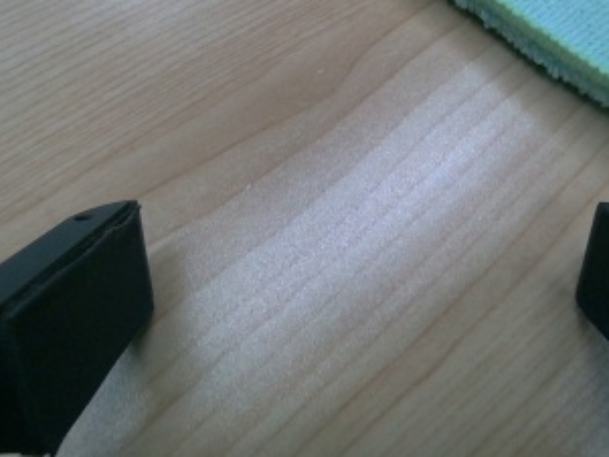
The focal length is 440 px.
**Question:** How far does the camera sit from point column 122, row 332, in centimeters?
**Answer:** about 7.9 cm

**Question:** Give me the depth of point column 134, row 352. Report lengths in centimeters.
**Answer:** about 9.6 cm

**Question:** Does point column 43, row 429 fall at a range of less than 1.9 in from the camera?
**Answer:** no

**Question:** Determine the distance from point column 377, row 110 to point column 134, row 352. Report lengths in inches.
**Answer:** about 3.2 in

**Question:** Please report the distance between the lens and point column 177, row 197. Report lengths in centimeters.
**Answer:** about 10.9 cm

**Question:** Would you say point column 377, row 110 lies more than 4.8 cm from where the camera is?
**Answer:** yes

